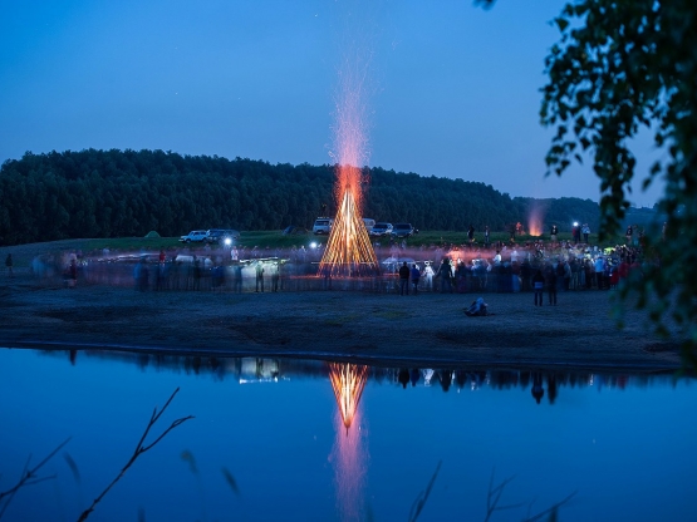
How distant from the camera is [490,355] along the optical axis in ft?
74.4

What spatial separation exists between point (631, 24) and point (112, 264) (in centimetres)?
3861

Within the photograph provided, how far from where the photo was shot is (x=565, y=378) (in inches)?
792

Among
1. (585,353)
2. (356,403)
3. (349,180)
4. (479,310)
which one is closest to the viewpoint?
(356,403)

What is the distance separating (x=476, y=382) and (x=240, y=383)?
4.93 metres

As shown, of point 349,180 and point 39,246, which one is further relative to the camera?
point 39,246

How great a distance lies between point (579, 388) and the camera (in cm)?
1917

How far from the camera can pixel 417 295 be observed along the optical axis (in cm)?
3456

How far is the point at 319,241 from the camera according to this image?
60.2 meters

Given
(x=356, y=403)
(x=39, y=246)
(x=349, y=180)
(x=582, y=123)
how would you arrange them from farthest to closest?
1. (x=39, y=246)
2. (x=349, y=180)
3. (x=356, y=403)
4. (x=582, y=123)

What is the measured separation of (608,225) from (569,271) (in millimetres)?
31247

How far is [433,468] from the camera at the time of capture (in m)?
14.1

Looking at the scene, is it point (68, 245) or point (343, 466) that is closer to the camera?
point (343, 466)

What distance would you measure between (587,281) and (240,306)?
12.9 meters

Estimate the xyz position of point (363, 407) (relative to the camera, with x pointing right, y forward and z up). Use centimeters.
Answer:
(28, 1781, -271)

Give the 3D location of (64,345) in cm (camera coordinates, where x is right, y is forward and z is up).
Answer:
(-738, 2513, -220)

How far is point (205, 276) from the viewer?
37.9 m

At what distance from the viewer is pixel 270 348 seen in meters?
24.4

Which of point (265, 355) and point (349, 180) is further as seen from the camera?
point (349, 180)

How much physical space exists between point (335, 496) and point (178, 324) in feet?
53.9

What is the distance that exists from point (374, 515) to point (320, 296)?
22616 mm

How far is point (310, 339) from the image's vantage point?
25741 mm

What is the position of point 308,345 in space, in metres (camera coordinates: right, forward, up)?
(-1.03, 24.76, -2.18)
